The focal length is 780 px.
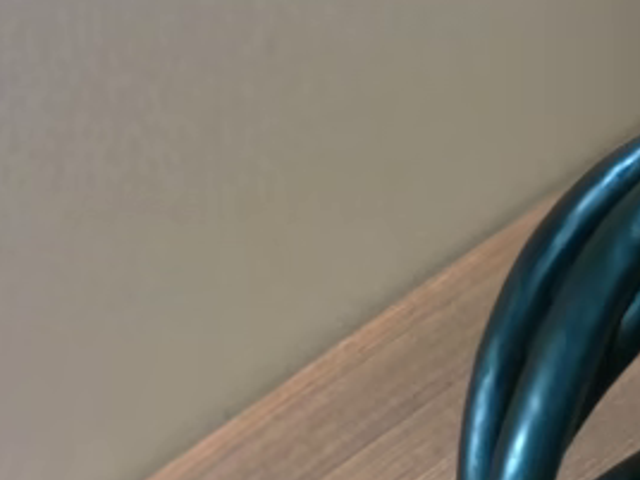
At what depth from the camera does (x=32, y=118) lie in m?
0.425

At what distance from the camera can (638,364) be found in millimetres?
423

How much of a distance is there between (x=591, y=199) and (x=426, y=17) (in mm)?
420

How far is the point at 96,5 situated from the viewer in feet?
1.361

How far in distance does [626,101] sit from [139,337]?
0.386m

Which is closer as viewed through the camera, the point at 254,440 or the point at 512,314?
the point at 512,314

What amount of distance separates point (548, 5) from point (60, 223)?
1.068ft

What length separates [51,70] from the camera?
41.9 cm

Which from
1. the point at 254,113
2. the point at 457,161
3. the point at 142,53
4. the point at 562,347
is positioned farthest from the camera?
the point at 457,161

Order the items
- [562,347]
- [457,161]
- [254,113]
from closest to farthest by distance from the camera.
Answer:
[562,347], [254,113], [457,161]

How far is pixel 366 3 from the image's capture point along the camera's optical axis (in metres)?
0.464

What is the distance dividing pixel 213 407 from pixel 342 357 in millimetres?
92

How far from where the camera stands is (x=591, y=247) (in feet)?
0.256

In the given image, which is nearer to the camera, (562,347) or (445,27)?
(562,347)

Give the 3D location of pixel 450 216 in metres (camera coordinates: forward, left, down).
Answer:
(0.553, -0.093, -0.017)

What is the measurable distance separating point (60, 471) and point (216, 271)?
161 mm

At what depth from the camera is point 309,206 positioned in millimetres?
506

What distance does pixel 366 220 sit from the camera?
528 mm

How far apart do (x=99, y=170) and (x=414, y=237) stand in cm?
20.9

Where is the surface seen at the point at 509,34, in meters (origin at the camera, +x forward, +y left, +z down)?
(0.508, -0.125, -0.135)

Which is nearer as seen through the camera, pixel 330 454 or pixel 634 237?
pixel 634 237

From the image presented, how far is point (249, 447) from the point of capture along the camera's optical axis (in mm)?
515

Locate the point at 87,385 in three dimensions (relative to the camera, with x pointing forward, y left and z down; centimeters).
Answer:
(49.9, 13.7, 8.9)
